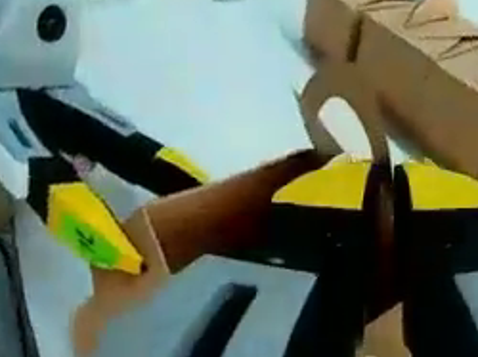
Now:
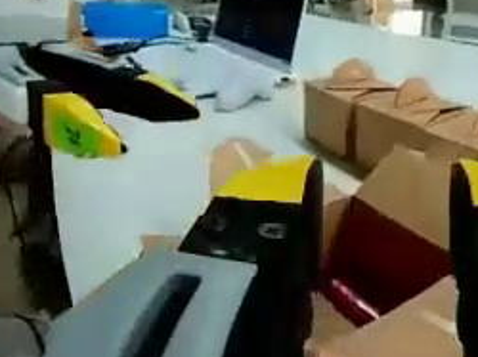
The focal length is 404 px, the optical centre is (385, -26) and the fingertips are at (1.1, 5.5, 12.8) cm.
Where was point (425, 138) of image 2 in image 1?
[435, 71]
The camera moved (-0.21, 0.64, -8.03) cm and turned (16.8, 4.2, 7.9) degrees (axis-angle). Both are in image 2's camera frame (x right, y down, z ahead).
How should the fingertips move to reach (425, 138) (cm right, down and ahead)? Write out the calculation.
Same point in image 1: (435, 71)
Lens distortion: too large to triangulate
Estimated depth ~ 36.7 cm
Right of the camera ~ 3.8 cm
Down from the camera ~ 16.0 cm
From the fingertips = (right, down, depth) - fingertips = (3.8, 16.0, 36.7) - (1.1, 5.5, 12.8) = (2.7, 10.5, 23.9) cm
Would closing now pinch that exact spot? no
